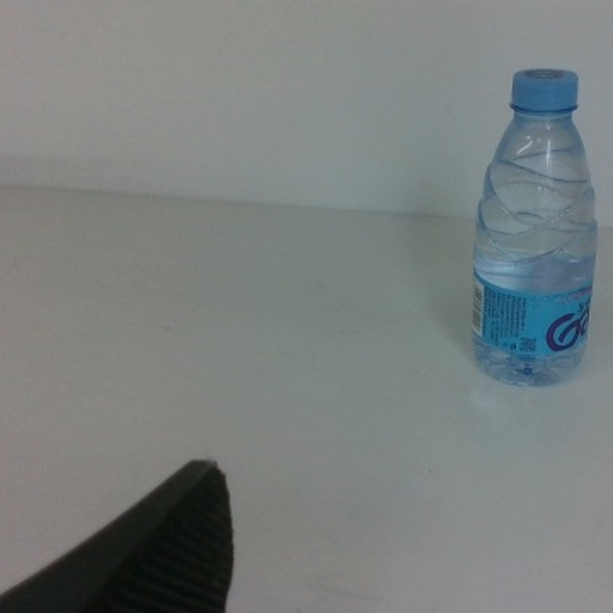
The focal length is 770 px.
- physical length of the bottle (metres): 0.167
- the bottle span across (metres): 0.062
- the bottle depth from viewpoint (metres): 0.382
